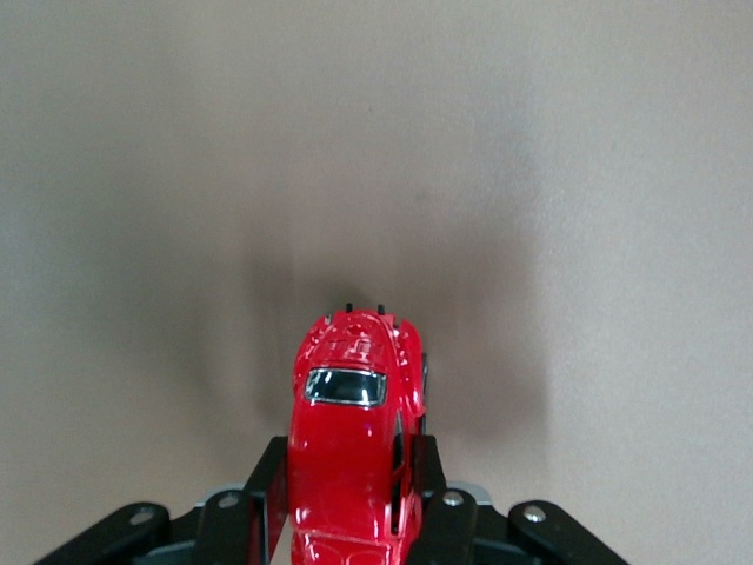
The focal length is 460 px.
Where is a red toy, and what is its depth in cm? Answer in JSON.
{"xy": [359, 373], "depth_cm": 13.2}
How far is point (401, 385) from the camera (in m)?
0.144
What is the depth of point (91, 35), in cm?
17.1
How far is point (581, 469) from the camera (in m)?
0.160
